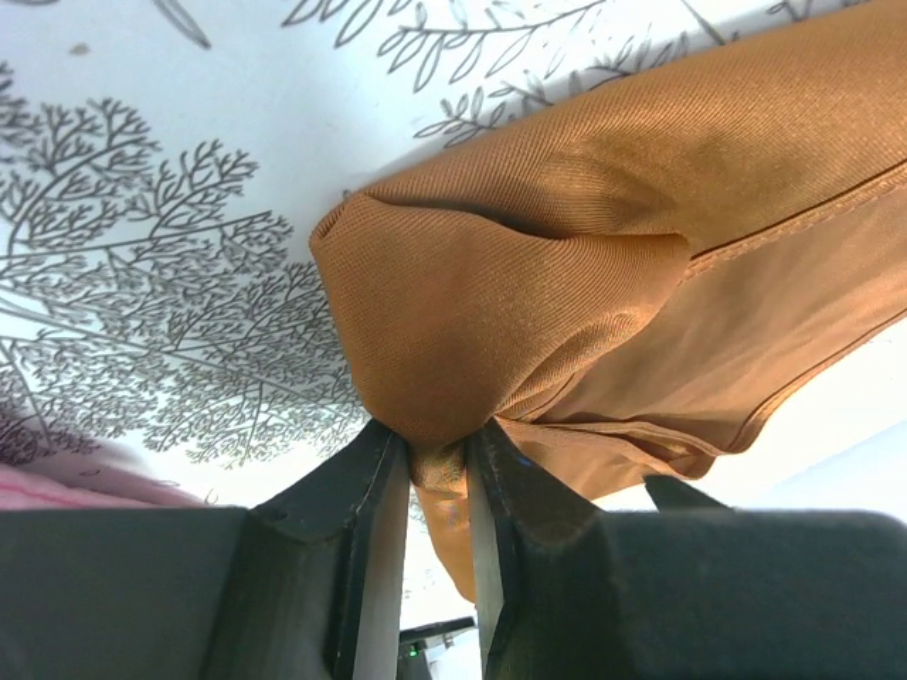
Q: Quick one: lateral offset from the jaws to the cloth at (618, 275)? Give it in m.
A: The lateral offset of the cloth at (618, 275) from the gripper fingertips is 0.035 m to the right.
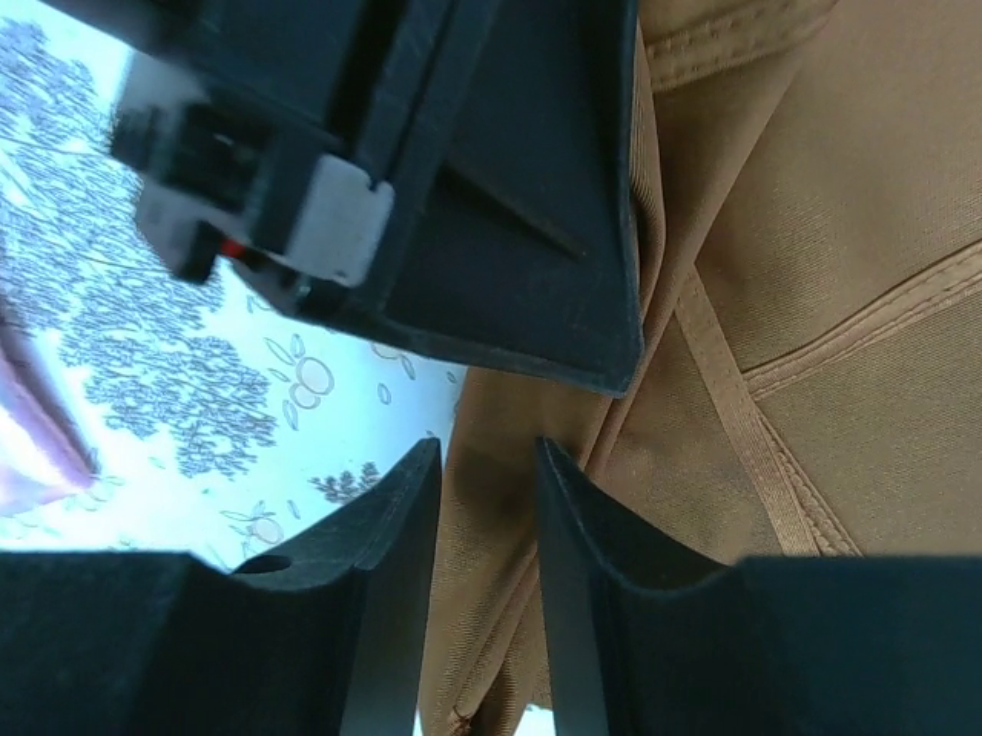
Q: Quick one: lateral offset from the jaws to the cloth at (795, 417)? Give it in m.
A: The lateral offset of the cloth at (795, 417) from the gripper fingertips is 0.077 m to the right.
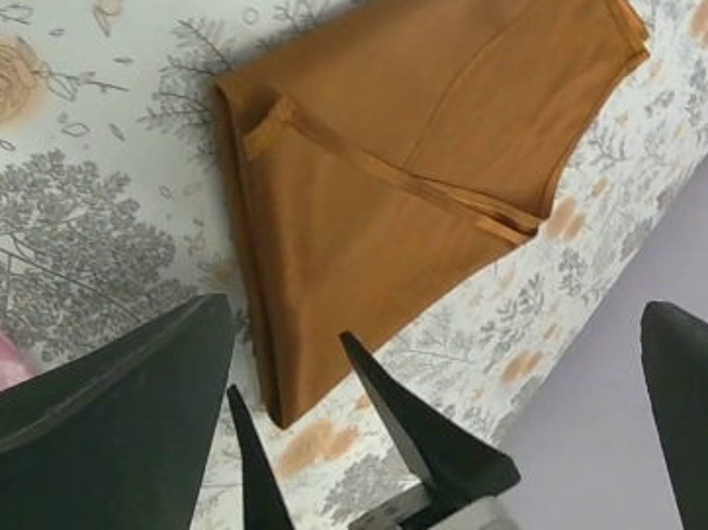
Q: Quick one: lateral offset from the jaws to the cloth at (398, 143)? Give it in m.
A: The lateral offset of the cloth at (398, 143) from the gripper fingertips is 0.021 m to the left.
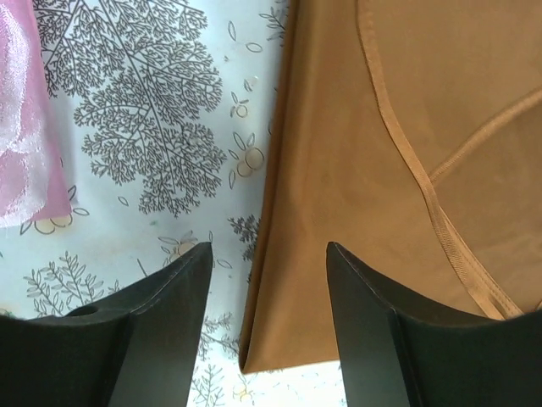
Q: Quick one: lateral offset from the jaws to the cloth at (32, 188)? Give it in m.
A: The lateral offset of the cloth at (32, 188) from the gripper fingertips is 0.095 m to the left.
